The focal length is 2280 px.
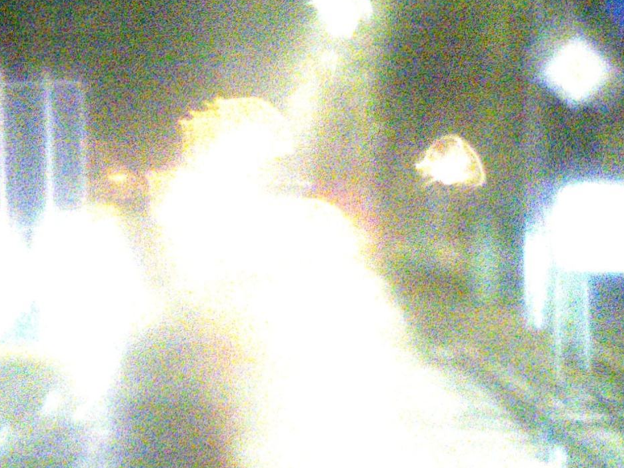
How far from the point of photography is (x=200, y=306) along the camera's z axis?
24940 millimetres

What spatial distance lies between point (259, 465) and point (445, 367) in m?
4.79

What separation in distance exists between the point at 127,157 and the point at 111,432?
9.82 feet

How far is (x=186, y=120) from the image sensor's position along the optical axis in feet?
82.1

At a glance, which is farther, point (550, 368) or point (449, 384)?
point (550, 368)

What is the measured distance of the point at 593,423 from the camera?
16.1 meters

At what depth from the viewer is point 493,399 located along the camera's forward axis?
18951mm

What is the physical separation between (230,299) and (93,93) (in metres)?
2.72

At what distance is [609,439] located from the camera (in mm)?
15272

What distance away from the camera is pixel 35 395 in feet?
82.4

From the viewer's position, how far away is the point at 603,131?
62.6 feet

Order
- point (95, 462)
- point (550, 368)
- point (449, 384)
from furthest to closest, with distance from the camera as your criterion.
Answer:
1. point (95, 462)
2. point (550, 368)
3. point (449, 384)

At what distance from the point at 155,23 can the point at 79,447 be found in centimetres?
472

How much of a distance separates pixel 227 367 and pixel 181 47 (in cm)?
352

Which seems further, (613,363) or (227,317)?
(227,317)

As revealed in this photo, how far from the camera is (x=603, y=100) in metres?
19.0

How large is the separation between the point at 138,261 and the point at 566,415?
7.45m

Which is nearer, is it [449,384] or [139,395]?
[449,384]

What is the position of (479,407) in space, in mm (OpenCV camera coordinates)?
(1371, 1418, 18872)

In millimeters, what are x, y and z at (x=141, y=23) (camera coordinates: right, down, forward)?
(-1881, -2305, 25062)

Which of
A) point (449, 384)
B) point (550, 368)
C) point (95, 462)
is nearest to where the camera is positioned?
point (449, 384)

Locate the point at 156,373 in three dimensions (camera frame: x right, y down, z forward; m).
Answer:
(-1.70, 1.51, 24.93)

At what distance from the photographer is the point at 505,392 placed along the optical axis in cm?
1901
